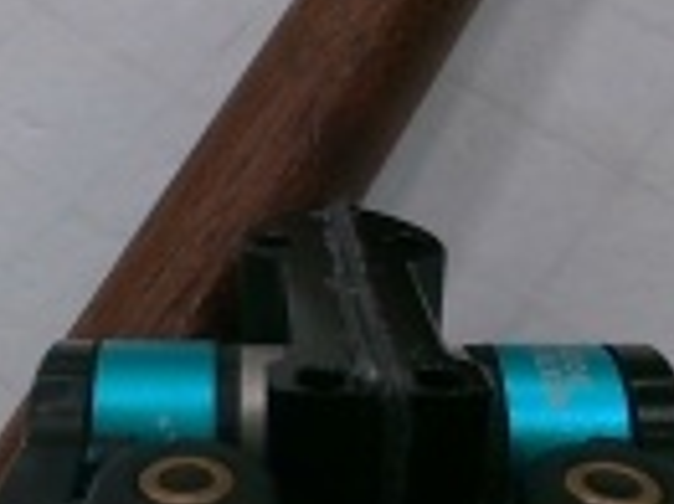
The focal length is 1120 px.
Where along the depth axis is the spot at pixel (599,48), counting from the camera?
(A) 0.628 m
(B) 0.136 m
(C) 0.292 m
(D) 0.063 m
B
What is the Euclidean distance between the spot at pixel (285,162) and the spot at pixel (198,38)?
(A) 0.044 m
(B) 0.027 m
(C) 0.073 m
A
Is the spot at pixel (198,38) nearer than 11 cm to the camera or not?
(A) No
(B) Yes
A
